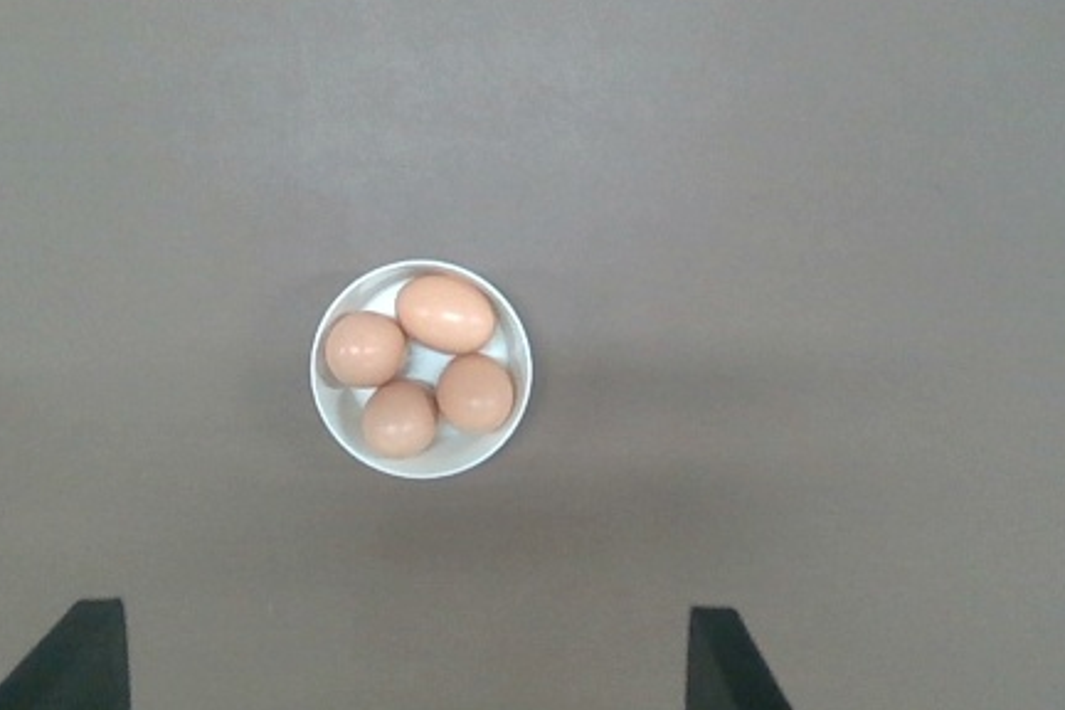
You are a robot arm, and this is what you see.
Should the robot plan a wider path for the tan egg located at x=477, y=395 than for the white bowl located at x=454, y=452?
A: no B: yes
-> A
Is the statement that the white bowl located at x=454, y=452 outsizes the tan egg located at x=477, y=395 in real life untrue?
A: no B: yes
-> A
